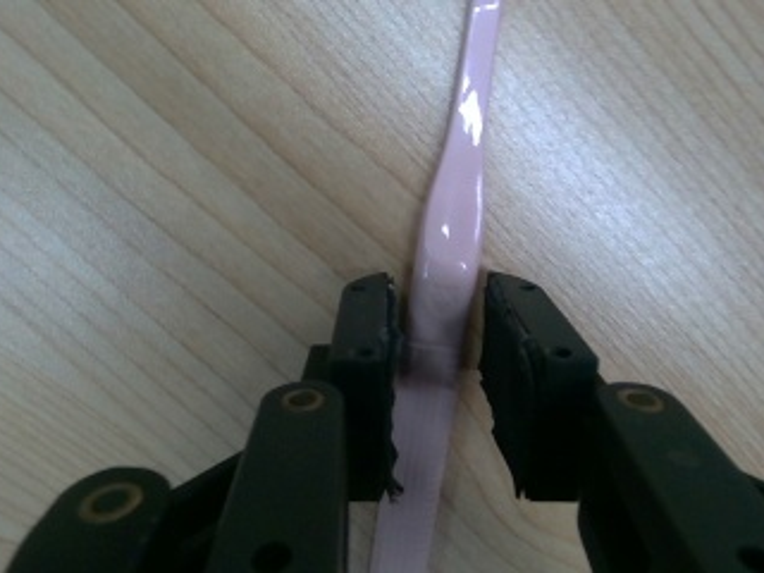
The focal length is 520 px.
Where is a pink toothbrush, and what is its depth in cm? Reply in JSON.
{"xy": [450, 225], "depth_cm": 9.5}
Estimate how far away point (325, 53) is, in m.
0.101
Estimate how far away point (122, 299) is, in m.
0.112
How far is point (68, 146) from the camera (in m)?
0.106
